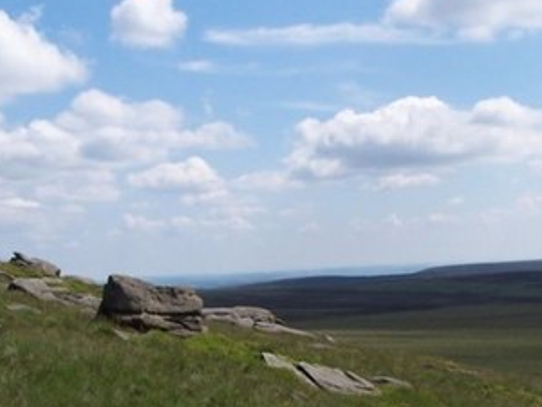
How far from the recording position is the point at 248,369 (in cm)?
2108

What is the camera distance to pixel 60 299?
3395 cm

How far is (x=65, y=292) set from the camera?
1488 inches

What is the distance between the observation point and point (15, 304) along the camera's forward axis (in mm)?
27984

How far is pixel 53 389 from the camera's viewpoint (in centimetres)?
1362

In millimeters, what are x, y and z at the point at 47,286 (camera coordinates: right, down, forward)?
(-10217, 3845, 38571)

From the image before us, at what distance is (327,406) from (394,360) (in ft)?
59.9

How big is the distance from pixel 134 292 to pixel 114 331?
4.08 meters

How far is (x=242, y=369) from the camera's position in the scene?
67.8 feet

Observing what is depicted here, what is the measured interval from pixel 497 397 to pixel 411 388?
620 cm

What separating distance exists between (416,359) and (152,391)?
28692 millimetres

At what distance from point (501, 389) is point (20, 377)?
80.6 feet

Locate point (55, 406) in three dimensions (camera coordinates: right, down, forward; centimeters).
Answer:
(-326, 306, 1256)

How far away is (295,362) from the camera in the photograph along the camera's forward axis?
2652 cm

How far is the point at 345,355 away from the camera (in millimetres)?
34003

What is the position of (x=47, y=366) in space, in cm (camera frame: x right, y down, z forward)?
(-397, 290, 1487)

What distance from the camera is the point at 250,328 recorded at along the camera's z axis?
1522 inches
